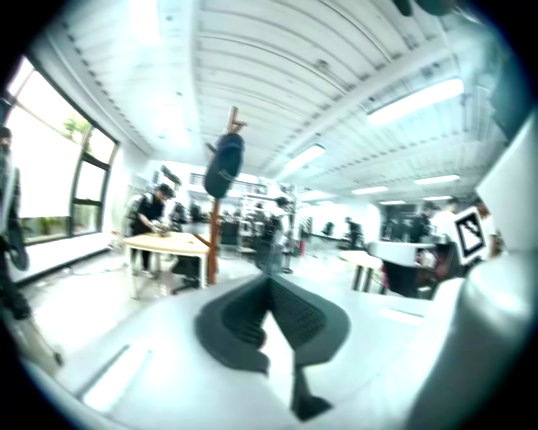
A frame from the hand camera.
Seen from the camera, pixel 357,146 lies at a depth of 2.1m.
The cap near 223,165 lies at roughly 0.4m from the camera.
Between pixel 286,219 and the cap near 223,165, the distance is 1.7m.
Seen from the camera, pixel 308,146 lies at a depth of 2.5m.
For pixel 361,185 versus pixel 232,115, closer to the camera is pixel 232,115.
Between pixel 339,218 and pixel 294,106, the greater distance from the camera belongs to pixel 339,218.
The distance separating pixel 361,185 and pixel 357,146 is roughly 2.7m.
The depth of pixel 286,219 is 2.0m.
